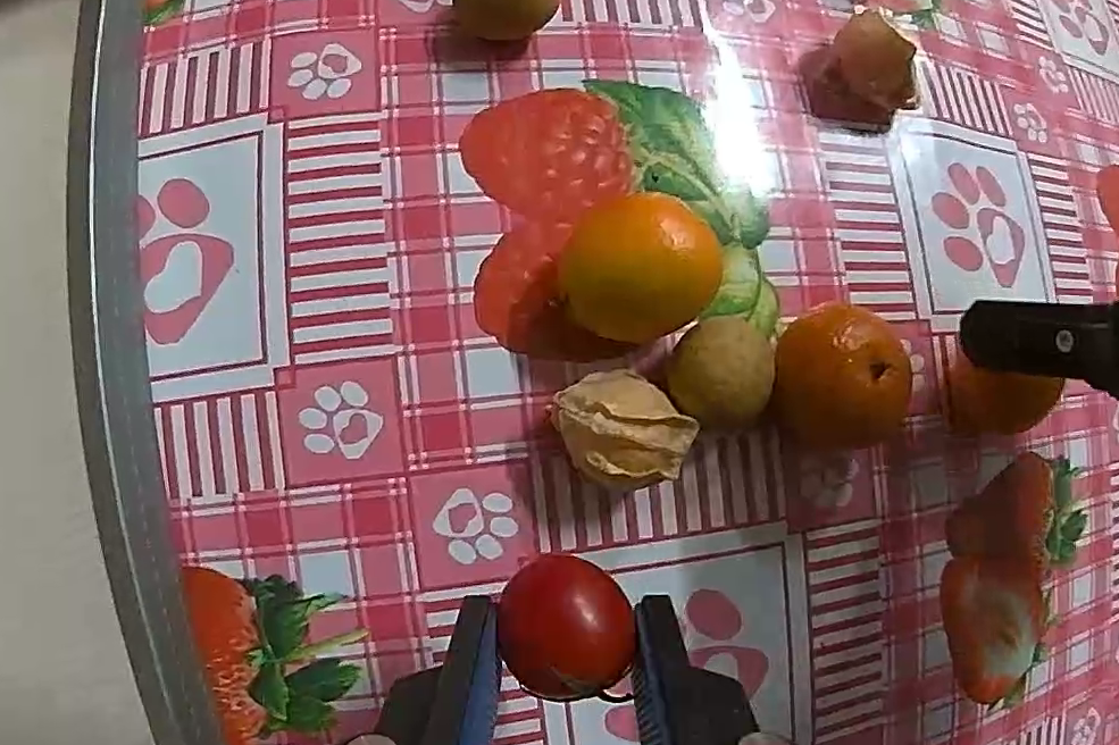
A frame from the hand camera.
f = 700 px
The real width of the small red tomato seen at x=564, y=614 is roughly 2.3 centimeters.
